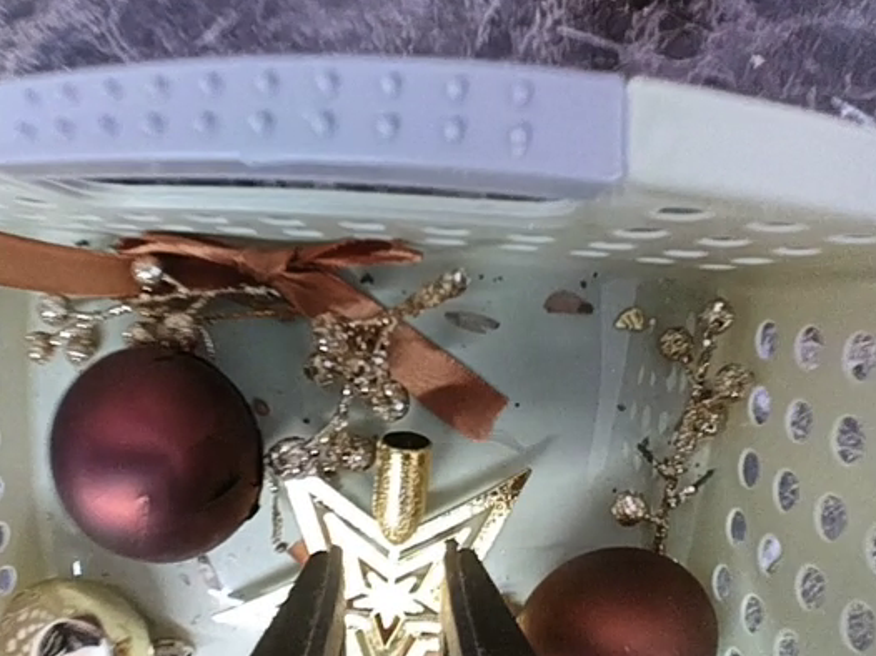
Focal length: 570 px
Moving rightward in the image from the gold sprig at column 726, row 387, is the gripper heading away from or toward the brown ribbon bow at column 303, row 273? Answer in JSON.
Answer:
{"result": "away from"}
Slicing the image top to bottom at a point between the gold star at column 393, row 581 and the gold sprig at column 726, row 387, would the gold sprig at column 726, row 387 be in the right or left half? Answer in JSON.
Answer:
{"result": "right"}
If the photo were read like a map with north at the top, which of the brown ribbon bow at column 303, row 273 or the gold star at column 393, row 581 would be further north? Answer in JSON.
Answer:
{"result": "the brown ribbon bow"}
Someone sees this photo directly on a screen. Which half, right or left, should they look at to find the brown ribbon bow at column 303, row 273? Answer in JSON.
Answer:
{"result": "left"}
